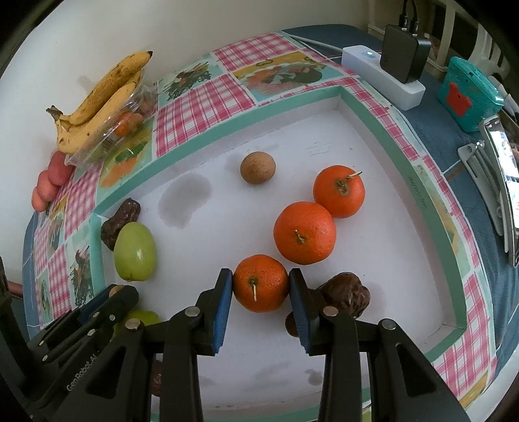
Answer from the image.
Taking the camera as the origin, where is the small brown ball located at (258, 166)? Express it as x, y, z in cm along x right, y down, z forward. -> [0.0, -4.1, 13.9]
